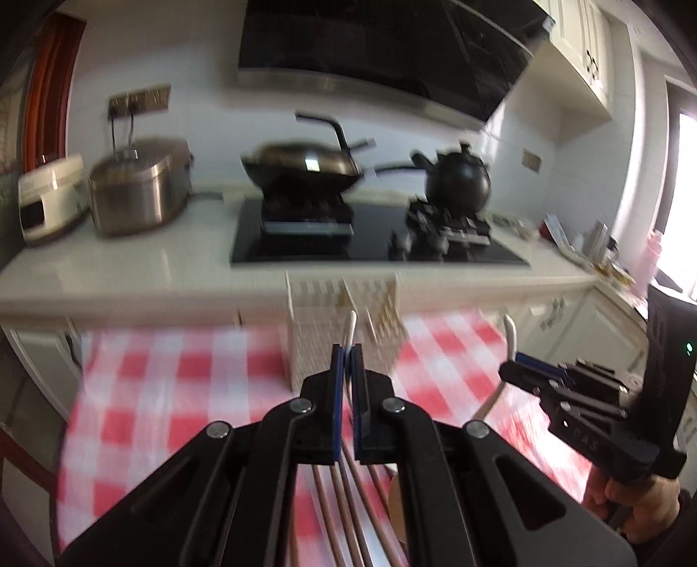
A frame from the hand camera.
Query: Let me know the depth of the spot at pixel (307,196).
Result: about 22.0 inches
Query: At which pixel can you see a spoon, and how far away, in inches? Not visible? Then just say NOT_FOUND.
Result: (510,333), 7.2 inches
